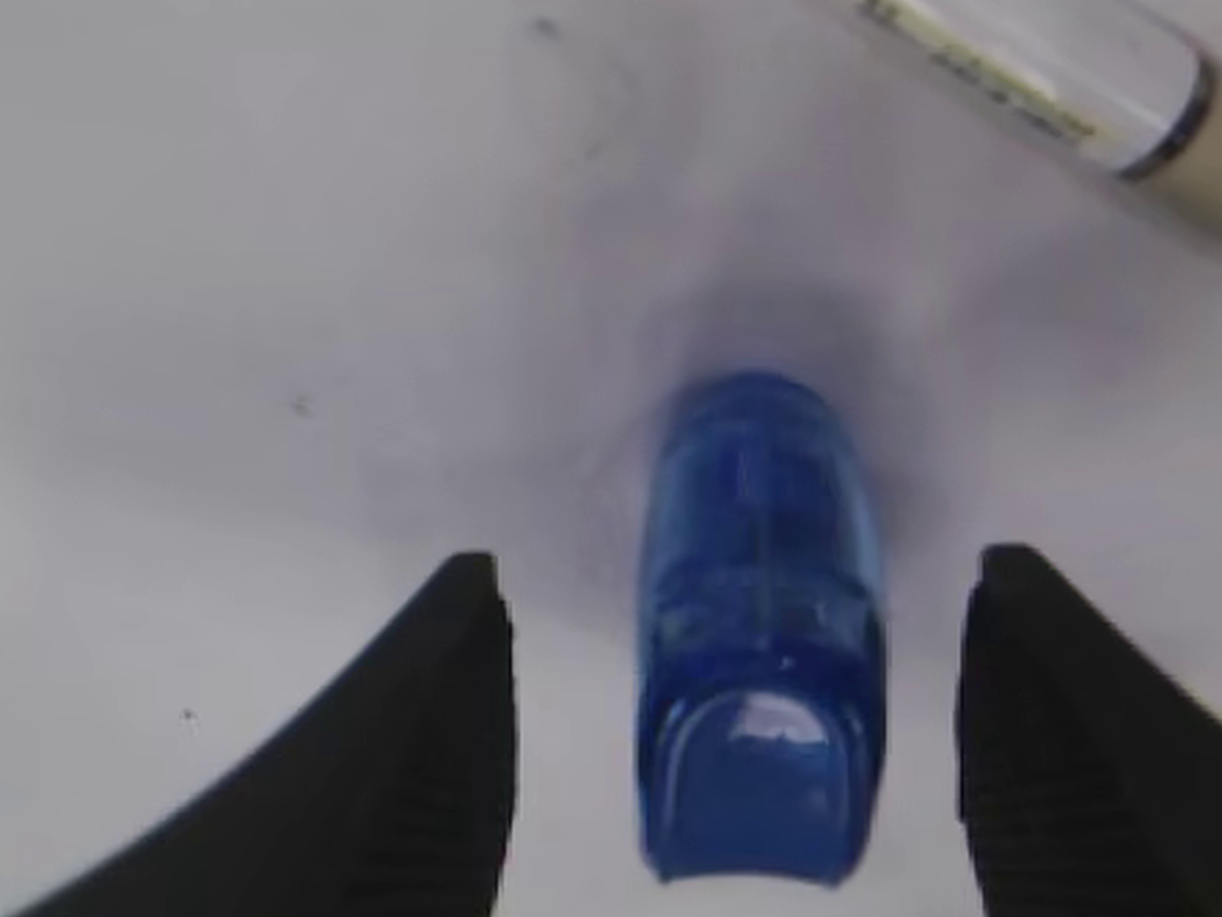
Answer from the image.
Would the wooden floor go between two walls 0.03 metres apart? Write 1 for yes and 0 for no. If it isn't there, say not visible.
not visible

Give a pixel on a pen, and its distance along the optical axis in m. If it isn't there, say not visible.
(1072, 86), 0.104 metres

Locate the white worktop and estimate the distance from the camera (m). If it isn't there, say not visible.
(188, 111), 0.115 metres

